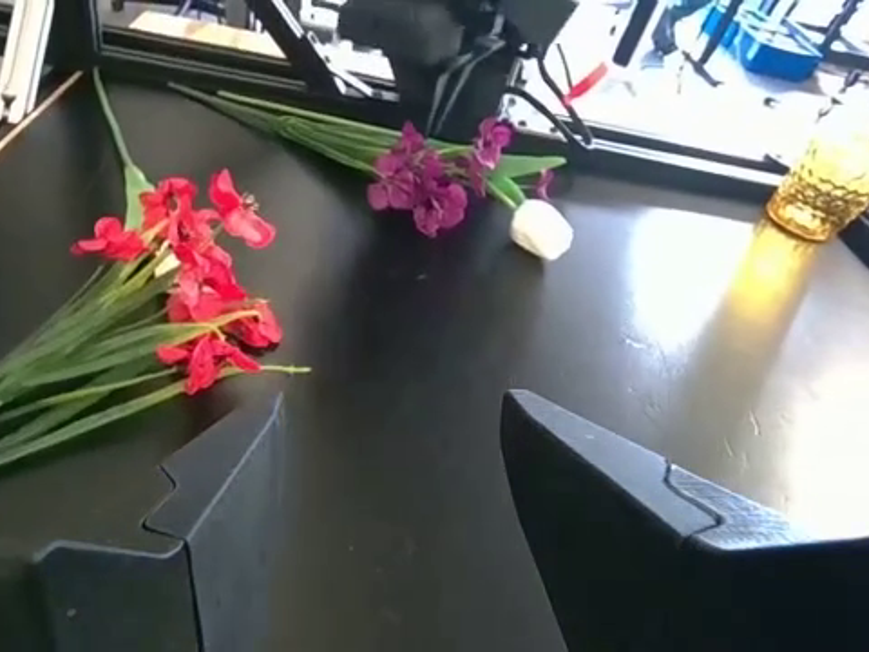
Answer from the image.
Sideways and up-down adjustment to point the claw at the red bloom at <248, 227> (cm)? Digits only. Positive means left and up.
[5.6, 0.3]

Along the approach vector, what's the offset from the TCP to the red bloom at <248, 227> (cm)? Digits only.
16.5

